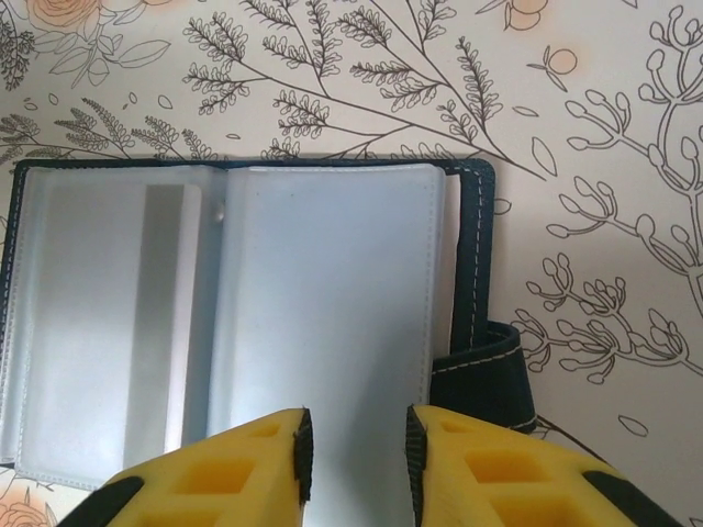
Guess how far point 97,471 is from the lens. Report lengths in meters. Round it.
about 0.12 meters
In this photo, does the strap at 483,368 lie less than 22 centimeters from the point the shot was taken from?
yes
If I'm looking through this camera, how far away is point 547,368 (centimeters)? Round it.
about 11 centimeters
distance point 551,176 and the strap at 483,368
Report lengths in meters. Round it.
about 0.05 meters
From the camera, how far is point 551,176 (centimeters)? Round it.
about 11 centimeters
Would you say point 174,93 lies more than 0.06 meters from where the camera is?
yes
